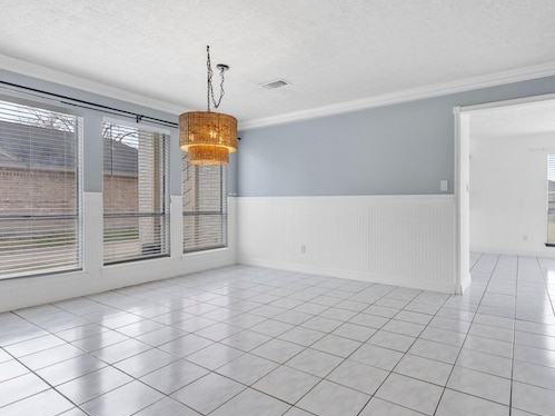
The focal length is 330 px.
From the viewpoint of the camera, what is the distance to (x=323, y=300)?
12.4 ft

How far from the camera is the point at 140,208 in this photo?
484 centimetres

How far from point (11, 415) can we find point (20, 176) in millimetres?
2725

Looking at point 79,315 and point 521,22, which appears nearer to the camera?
point 521,22

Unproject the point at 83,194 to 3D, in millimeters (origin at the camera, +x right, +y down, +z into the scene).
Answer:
(-2321, -165, 4227)

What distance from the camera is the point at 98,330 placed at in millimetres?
3066

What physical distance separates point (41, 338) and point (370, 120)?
4385 mm

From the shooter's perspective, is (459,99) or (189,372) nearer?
(189,372)

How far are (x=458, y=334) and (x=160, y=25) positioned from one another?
361 cm

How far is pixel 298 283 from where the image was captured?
15.3ft

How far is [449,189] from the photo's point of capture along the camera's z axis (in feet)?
13.0

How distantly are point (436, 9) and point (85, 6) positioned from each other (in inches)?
105

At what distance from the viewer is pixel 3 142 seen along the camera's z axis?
12.1 feet

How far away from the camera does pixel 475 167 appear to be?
7.37m

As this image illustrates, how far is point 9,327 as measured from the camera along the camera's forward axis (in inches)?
126

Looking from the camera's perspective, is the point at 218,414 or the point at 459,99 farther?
the point at 459,99

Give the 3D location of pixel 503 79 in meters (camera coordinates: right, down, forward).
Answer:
(2.57, -1.46, 3.60)

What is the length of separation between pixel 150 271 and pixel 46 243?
1342mm

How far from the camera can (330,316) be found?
3.26 meters

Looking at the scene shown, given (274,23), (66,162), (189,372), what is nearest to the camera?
(189,372)

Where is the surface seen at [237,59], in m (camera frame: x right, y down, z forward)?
(-0.39, -1.51, 3.46)

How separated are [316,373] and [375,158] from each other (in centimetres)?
323

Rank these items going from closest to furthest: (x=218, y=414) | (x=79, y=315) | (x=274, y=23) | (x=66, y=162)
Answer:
(x=218, y=414) → (x=274, y=23) → (x=79, y=315) → (x=66, y=162)
